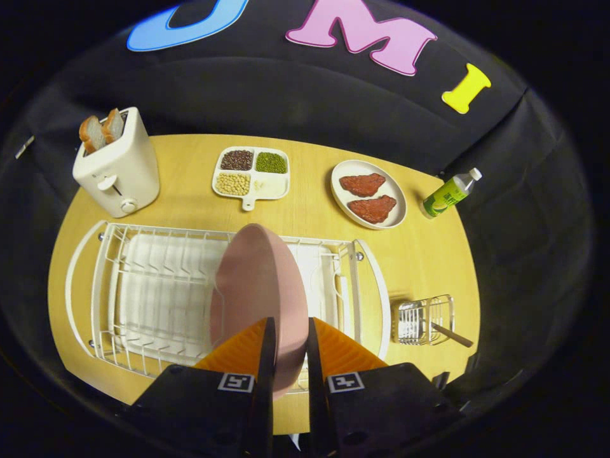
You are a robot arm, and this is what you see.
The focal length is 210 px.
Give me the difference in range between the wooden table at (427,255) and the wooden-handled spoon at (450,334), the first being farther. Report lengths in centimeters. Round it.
That's about 20 cm.
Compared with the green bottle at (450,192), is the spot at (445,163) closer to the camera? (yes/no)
No
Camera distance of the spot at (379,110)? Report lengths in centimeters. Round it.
The spot at (379,110) sits about 48 cm away.
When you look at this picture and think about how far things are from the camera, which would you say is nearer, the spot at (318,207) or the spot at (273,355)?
I'd say the spot at (273,355).
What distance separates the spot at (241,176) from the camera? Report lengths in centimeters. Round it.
Roughly 40 cm.
